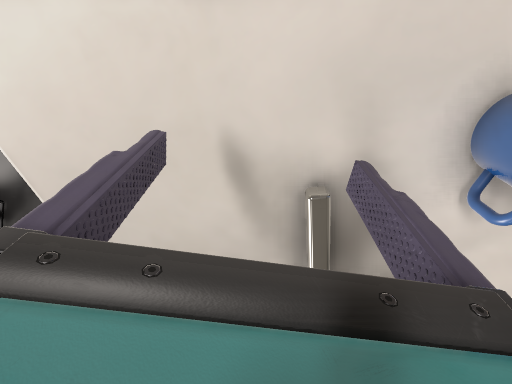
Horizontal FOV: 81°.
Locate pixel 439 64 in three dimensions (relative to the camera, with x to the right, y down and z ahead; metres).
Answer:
(0.170, -0.118, 0.276)

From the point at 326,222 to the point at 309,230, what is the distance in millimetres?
21

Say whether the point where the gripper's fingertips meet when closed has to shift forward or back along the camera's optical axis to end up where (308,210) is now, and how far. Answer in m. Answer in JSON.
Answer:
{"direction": "forward", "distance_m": 0.116}

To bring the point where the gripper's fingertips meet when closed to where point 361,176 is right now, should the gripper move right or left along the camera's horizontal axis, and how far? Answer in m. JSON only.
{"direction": "right", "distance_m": 0.065}

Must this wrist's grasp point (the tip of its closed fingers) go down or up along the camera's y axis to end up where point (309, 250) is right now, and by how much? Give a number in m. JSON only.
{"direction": "down", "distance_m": 0.089}

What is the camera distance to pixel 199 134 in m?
0.311

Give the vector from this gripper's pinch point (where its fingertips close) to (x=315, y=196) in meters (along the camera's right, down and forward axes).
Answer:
(0.060, 0.026, 0.107)

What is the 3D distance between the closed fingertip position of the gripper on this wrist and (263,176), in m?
0.124

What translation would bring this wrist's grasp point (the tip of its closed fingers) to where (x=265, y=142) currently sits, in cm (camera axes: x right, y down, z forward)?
(0.7, -3.1, 10.6)

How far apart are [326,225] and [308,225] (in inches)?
0.77

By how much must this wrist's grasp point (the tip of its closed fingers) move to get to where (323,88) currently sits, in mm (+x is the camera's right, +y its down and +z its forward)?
(63, -79, 81)

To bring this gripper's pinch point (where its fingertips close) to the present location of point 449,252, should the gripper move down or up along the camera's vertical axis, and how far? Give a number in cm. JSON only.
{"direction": "down", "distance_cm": 4.5}

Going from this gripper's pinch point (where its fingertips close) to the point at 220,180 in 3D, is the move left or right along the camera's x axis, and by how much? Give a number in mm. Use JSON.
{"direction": "left", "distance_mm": 43}

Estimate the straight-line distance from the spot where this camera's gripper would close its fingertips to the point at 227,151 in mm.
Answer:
119

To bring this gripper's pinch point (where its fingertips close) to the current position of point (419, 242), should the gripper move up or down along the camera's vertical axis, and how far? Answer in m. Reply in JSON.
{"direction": "down", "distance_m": 0.042}

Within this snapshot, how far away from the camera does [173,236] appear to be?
37.1 cm

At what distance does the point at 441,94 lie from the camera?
0.288 m

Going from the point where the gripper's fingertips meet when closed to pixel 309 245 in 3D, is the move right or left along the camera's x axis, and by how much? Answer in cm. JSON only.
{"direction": "right", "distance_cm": 5.9}

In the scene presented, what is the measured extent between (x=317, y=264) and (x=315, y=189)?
94 mm

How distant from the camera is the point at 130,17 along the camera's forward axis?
0.867ft
